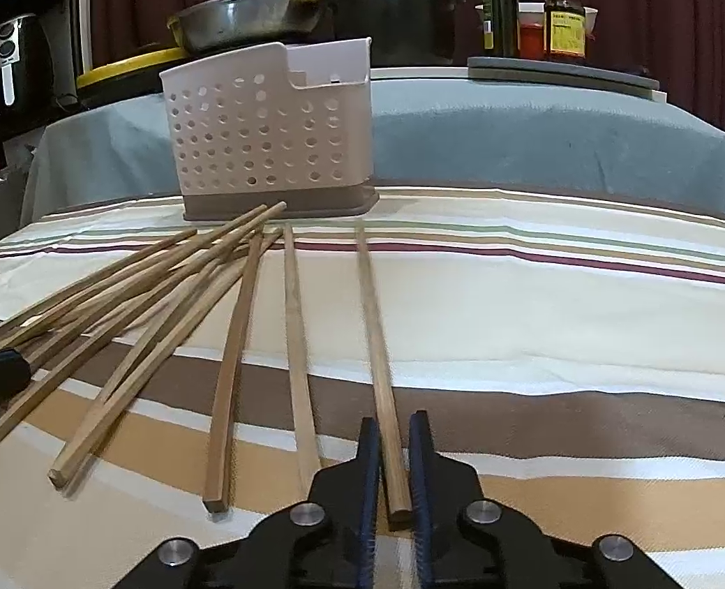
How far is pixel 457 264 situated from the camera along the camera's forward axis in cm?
24.2

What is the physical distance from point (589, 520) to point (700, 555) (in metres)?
0.037

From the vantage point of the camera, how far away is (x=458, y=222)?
306 mm

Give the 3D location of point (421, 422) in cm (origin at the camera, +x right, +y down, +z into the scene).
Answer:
(1.7, 3.7, 11.8)

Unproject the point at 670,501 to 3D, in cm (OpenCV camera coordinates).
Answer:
(9.0, 5.9, 9.0)

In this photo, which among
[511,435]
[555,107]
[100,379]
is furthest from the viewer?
[555,107]

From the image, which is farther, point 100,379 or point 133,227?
point 133,227

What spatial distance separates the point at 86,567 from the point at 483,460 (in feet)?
0.421

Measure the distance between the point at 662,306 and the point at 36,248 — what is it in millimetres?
596

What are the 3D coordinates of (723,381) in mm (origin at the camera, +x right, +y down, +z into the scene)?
(149, 33, 128)

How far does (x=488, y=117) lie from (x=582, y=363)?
16.18 inches

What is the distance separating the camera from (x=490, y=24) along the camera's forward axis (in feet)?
1.823

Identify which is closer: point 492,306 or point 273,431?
point 273,431

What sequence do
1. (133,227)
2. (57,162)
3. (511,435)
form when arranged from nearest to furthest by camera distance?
(511,435) < (133,227) < (57,162)

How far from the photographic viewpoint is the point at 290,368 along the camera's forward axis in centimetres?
16.4

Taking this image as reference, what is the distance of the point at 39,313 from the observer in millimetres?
237

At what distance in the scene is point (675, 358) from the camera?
0.146m

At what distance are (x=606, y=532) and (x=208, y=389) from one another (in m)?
0.148

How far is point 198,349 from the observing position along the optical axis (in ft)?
0.613

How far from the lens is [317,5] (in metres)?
0.665

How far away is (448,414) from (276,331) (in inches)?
3.63

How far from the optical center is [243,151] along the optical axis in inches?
13.17

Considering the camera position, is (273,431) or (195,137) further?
(195,137)
